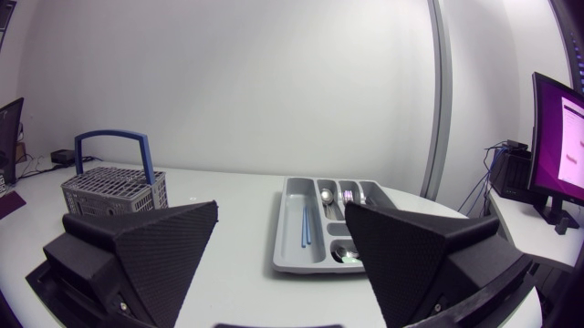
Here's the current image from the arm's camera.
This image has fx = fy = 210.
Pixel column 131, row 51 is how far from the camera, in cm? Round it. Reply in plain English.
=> In camera coordinates, pixel column 131, row 51 has a depth of 68 centimetres.
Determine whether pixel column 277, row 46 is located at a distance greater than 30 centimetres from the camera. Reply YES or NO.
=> YES
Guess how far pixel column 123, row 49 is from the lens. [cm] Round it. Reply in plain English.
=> The distance between the lens and pixel column 123, row 49 is 68 centimetres.
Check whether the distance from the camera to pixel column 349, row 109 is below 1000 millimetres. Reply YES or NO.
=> YES
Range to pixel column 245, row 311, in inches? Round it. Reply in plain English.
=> The camera is separated from pixel column 245, row 311 by 8 inches.
